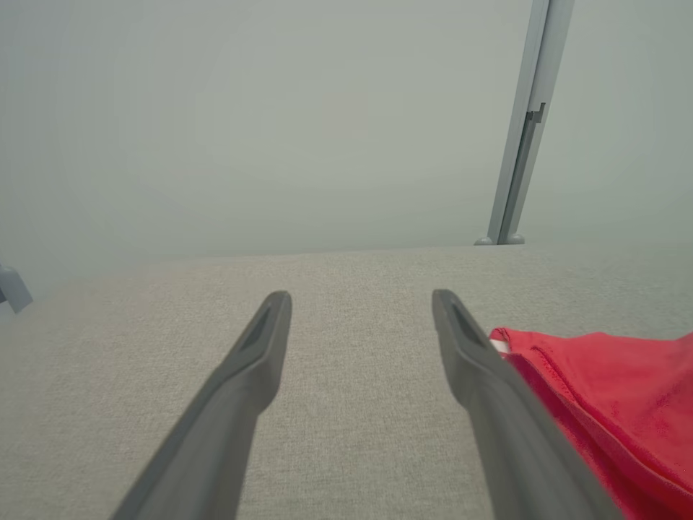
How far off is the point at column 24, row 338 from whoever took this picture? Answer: Roughly 310 mm from the viewpoint.
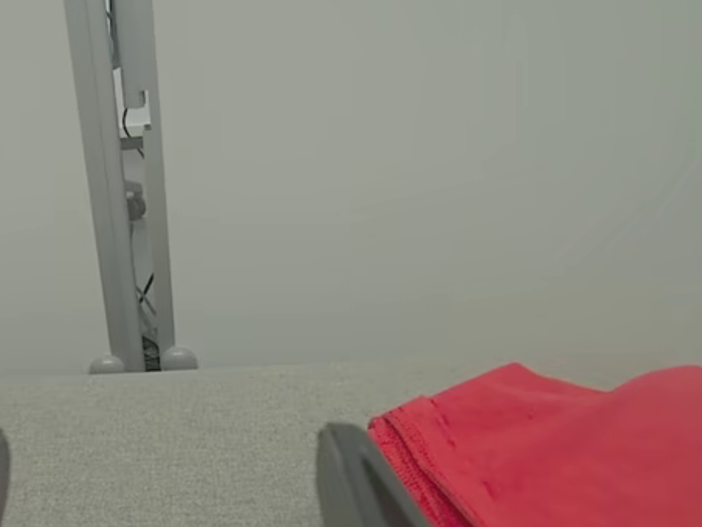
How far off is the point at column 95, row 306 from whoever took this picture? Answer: Roughly 757 mm from the viewpoint.
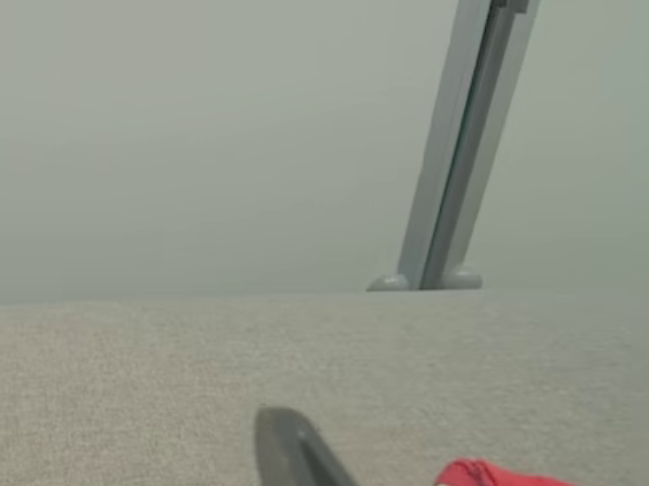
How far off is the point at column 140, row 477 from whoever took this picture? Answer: Roughly 264 mm from the viewpoint.
